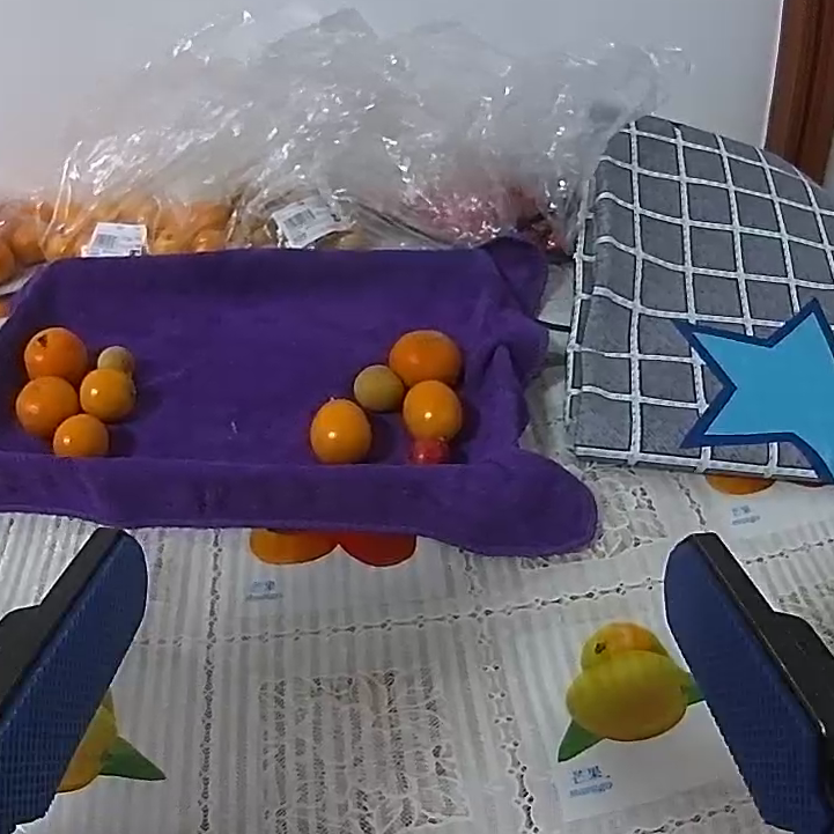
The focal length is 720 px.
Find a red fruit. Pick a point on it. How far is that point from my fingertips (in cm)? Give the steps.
Where the fingertips would meet: pixel (410, 541), depth: about 12.9 cm
Red fruit: pixel (376, 551), depth: about 33.6 cm
Ahead = object depth - fingertip depth = 33.6 - 12.9 = 20.7 cm
Right of the fingertips: about -1.5 cm
Down from the fingertips: about 6.4 cm
Straight-line distance = sqrt(ahead^2 + right^2 + down^2) = sqrt(20.7^2 + (-1.5)^2 + 6.4^2) = 21.7 cm
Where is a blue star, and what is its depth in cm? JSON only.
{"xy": [794, 389], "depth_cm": 38.0}
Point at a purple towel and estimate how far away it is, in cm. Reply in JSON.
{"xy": [241, 342], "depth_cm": 46.2}
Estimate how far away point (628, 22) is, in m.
0.59
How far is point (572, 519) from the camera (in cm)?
32.7
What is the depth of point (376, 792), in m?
0.23
